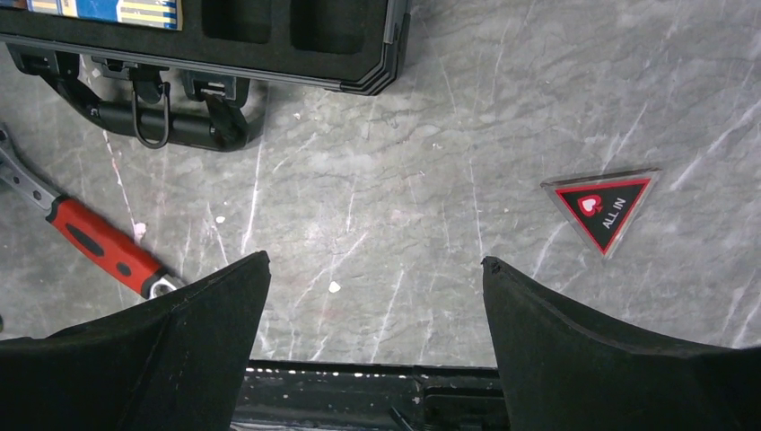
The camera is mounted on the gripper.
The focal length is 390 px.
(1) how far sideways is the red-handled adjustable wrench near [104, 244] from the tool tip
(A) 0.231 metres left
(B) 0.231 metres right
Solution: A
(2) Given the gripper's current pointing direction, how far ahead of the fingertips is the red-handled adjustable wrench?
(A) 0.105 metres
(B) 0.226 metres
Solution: A
